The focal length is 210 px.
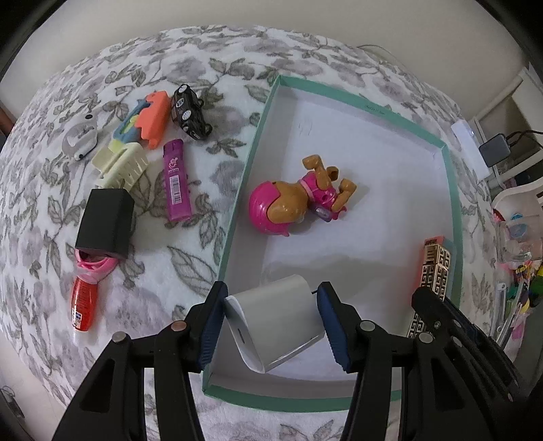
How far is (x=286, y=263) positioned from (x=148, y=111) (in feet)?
0.674

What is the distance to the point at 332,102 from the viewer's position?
0.195m

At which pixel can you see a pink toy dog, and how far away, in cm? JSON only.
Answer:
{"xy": [299, 200], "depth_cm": 13.6}

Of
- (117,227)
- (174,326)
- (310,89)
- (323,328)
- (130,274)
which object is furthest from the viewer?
(310,89)

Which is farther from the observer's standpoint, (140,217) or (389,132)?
(389,132)

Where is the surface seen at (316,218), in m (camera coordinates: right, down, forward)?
(0.039, -0.012, 0.172)

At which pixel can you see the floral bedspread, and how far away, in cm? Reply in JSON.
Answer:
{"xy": [204, 265], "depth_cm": 15.9}

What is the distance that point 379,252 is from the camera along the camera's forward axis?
17.2 cm

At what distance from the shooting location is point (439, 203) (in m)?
0.194

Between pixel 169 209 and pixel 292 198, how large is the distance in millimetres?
99

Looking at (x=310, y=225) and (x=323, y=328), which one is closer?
(x=323, y=328)

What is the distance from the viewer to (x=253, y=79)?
20.6 cm

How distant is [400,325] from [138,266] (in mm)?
246

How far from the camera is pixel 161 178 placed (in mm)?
170

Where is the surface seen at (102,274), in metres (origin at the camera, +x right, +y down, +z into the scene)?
(-0.154, 0.038, 0.142)

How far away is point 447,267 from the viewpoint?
0.115m

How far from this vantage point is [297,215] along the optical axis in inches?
5.30

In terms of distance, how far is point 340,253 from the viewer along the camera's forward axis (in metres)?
0.168

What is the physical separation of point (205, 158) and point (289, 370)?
200 mm

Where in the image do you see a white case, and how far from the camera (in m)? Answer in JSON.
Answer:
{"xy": [277, 322], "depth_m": 0.091}

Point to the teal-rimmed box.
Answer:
(453, 204)

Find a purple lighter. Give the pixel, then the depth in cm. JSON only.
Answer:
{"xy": [176, 181], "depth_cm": 16.0}
